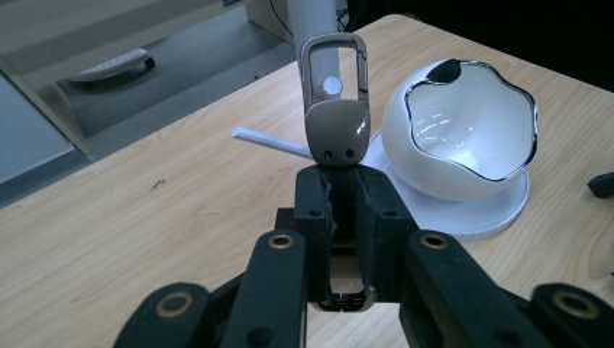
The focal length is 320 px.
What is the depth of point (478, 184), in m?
0.253
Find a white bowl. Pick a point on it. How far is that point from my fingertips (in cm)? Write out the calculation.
Where the fingertips would meet: at (333, 195), depth ≈ 11.4 cm
White bowl: at (459, 125), depth ≈ 33.4 cm
Ahead = object depth − fingertip depth = 33.4 − 11.4 = 22.0 cm
Right of the fingertips ≈ 15.3 cm
Down from the fingertips ≈ -6.0 cm
Distance = √(ahead² + right² + down²) = √(22.0² + 15.3² + (-6.0)²) = 27.5 cm
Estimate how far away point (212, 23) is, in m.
2.055
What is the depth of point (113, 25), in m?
1.157
